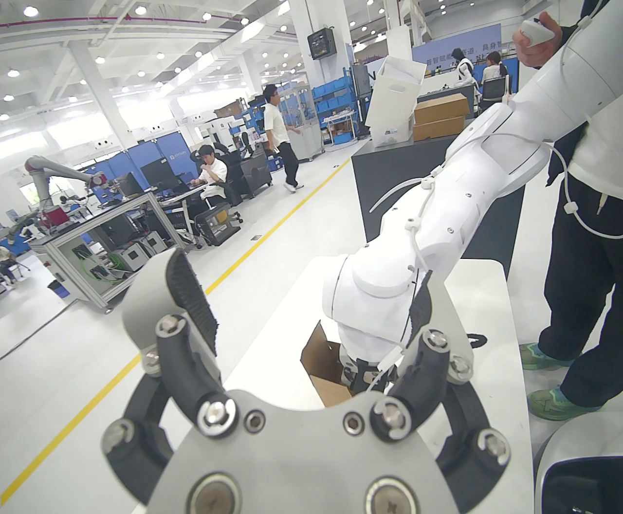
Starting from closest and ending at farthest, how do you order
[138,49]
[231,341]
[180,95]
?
1. [231,341]
2. [138,49]
3. [180,95]

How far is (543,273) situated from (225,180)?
358.9 centimetres

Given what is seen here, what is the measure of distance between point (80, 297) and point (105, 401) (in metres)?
1.700

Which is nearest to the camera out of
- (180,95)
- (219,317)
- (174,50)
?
(219,317)

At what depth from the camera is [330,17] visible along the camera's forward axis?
5232 mm

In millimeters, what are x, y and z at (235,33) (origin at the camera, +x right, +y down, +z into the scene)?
(-1781, -5851, 5648)

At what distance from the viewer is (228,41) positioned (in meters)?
5.735

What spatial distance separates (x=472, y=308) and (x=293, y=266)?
5.604 feet

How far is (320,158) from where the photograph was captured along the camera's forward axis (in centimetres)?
581.2

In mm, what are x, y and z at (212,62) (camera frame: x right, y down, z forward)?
(-2457, -5303, 5928)

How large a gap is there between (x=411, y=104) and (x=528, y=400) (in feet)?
4.388

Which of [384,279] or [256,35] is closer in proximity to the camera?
[384,279]

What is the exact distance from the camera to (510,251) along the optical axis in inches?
43.35

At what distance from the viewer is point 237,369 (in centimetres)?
59.5

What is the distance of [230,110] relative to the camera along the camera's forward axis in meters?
6.003

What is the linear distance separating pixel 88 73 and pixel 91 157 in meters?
1.546

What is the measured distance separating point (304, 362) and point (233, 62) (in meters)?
8.396

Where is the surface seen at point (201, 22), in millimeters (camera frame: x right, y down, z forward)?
(-2274, -5268, 4752)

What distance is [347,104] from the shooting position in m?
6.027

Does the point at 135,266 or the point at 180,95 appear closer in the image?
the point at 135,266

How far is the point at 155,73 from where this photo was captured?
18.121ft

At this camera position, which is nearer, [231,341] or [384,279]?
[384,279]

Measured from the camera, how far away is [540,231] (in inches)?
62.99
